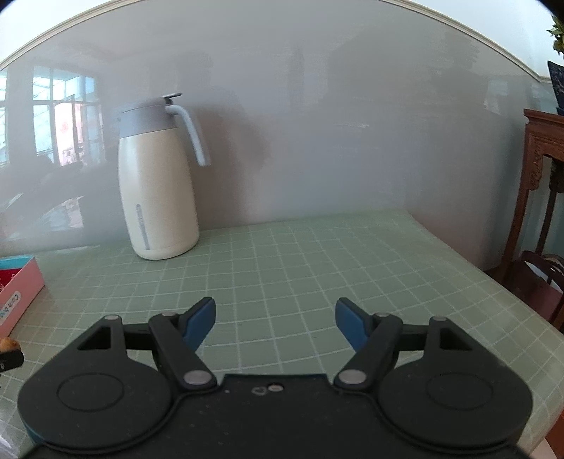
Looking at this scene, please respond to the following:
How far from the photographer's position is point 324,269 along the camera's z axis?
0.378 m

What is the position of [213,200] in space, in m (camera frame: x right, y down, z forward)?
(-0.129, -0.083, 0.525)

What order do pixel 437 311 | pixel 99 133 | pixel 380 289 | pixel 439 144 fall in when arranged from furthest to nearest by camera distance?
1. pixel 439 144
2. pixel 99 133
3. pixel 380 289
4. pixel 437 311

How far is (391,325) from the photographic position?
0.273ft

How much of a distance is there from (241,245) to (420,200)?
462mm

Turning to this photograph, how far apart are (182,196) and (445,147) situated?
62.8 cm

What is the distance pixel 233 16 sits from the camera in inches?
14.81

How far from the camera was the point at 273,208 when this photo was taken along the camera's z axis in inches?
21.69

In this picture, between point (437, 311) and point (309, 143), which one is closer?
point (437, 311)

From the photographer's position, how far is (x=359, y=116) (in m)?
0.498

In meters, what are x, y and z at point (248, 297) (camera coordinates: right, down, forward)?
(-0.036, 0.071, 0.328)

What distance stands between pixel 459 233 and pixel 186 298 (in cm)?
75.8

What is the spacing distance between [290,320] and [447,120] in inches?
24.68

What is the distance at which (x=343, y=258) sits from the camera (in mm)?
400

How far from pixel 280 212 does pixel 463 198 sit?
0.540 metres

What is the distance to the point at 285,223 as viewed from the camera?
532 millimetres

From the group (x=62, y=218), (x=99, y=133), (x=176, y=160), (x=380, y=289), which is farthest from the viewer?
(x=62, y=218)

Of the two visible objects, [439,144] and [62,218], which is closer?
[62,218]

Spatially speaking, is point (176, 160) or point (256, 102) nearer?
point (176, 160)

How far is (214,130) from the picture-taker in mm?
471

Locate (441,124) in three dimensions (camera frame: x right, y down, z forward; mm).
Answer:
(415, -293, 525)

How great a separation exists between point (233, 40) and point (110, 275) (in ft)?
1.602

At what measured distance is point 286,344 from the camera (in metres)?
0.253
